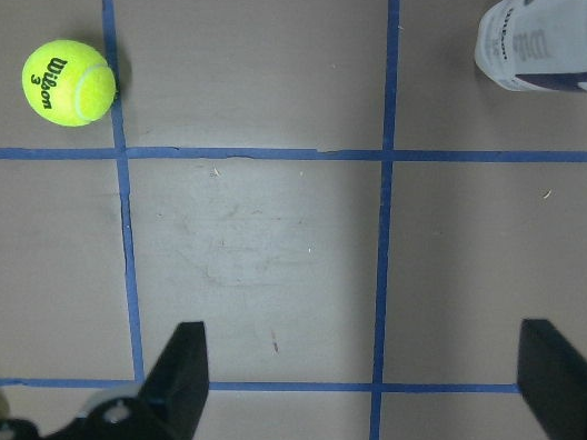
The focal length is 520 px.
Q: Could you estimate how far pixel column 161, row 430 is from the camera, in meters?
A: 0.098 meters
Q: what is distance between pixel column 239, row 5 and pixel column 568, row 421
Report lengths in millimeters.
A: 404 millimeters
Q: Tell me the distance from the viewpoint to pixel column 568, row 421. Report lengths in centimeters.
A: 11.2 centimeters
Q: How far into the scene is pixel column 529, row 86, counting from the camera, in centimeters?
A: 36.0 centimeters
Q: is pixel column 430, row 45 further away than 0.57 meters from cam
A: no
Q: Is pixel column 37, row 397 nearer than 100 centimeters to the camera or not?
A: yes
